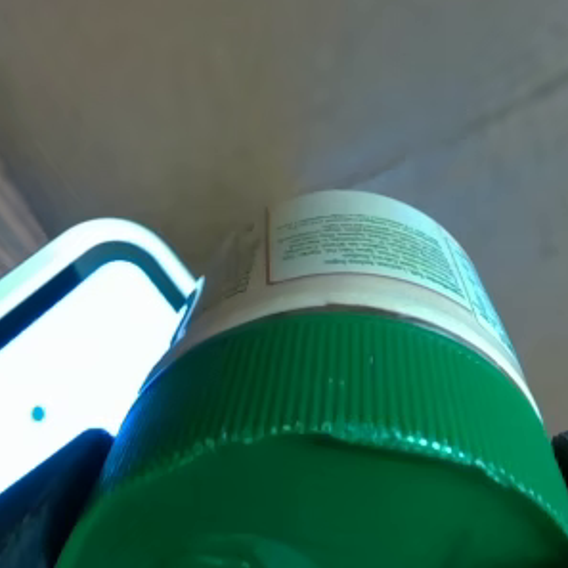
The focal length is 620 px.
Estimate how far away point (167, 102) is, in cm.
24.0
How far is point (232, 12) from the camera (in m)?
0.220
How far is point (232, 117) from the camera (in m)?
0.231
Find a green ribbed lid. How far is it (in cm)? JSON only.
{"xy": [333, 450], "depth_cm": 6.4}
